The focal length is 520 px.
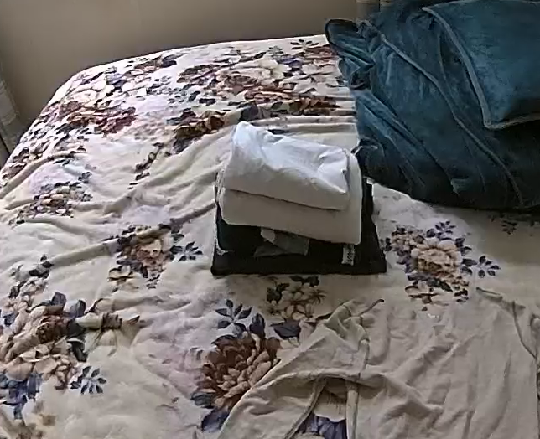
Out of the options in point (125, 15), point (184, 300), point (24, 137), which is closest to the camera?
point (184, 300)

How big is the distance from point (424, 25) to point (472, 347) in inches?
34.83

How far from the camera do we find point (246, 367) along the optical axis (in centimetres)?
77.8

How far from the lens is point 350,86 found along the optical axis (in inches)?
53.23

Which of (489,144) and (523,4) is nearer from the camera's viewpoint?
(489,144)

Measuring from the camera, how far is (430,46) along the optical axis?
1.18m

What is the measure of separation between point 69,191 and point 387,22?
93.9 centimetres

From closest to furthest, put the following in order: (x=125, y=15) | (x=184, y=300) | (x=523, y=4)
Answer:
(x=184, y=300)
(x=523, y=4)
(x=125, y=15)

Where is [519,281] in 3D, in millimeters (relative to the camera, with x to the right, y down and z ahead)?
(455, 95, 861)

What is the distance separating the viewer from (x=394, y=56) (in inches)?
48.60

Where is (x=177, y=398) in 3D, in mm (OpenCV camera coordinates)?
(-147, 268, 747)

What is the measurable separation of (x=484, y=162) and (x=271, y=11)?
1.19 meters

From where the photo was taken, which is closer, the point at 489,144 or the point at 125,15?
the point at 489,144

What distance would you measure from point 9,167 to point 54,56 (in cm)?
77.0

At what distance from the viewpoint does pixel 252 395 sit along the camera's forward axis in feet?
2.39

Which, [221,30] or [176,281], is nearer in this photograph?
[176,281]

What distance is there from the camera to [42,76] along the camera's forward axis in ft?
6.48

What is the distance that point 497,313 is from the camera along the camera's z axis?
0.81 metres

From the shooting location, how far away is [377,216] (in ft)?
3.30

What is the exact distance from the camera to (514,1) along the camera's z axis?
1.21m

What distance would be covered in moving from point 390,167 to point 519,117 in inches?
11.71

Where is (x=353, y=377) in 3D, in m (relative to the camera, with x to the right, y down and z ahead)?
(0.125, 0.236, 0.737)

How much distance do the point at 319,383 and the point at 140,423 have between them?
0.28 m
